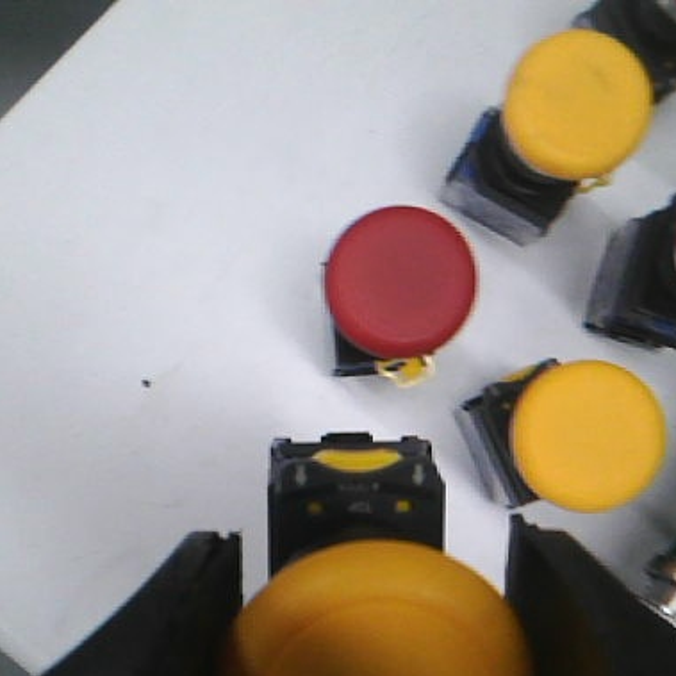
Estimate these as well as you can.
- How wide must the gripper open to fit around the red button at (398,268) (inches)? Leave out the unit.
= 1.4
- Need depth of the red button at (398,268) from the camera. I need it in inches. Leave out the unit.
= 8.3
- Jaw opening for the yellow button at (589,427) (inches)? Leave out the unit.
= 1.5
